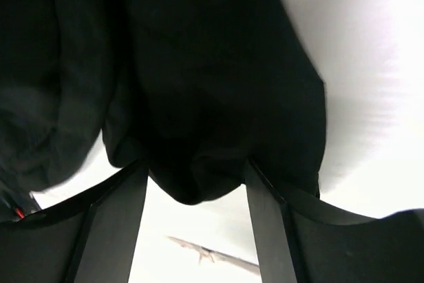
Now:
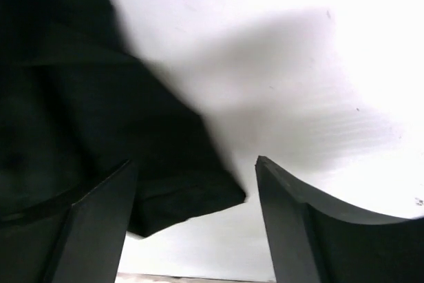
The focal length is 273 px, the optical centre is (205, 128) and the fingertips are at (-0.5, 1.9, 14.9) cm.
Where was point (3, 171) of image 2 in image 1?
[40, 89]
